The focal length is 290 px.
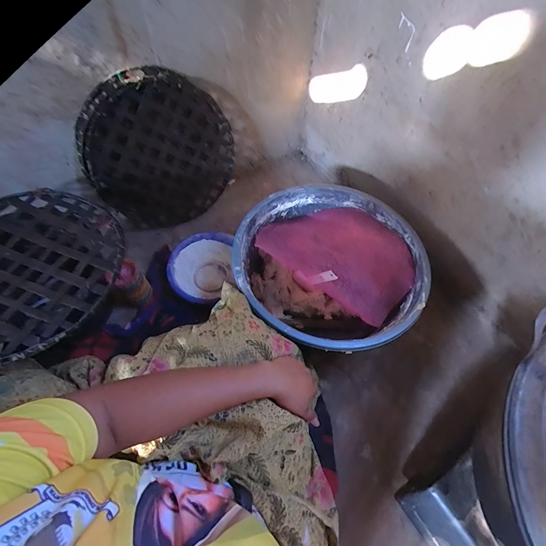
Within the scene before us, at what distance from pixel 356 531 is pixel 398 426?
0.208 meters

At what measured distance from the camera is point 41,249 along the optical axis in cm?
55.7

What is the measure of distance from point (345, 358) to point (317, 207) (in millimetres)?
388

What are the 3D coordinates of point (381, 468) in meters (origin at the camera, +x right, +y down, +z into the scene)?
(0.215, 0.389, 0.583)

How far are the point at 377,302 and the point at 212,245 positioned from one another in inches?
18.17

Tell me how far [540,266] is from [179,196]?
0.887 metres

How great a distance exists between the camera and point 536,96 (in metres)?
0.475

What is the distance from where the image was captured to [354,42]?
27.73 inches

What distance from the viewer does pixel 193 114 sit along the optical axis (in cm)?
73.9

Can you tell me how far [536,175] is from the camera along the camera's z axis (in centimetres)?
51.9

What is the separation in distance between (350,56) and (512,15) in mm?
354

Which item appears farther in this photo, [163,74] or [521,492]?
[163,74]

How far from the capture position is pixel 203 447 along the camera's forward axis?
396 mm

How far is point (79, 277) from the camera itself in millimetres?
528

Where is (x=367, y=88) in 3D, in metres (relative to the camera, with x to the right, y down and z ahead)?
(0.233, -0.456, 0.723)

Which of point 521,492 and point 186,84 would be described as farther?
point 186,84

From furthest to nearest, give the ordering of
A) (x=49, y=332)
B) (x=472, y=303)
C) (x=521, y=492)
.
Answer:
1. (x=472, y=303)
2. (x=49, y=332)
3. (x=521, y=492)

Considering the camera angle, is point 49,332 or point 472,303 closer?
point 49,332

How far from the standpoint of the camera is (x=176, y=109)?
2.315ft

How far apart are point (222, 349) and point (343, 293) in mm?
322

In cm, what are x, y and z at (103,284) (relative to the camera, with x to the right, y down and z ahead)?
(-30.0, 2.0, 51.8)

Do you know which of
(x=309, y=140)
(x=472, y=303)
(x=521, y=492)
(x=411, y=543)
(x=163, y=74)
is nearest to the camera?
(x=521, y=492)

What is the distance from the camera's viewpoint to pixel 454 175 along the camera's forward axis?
64.6 centimetres
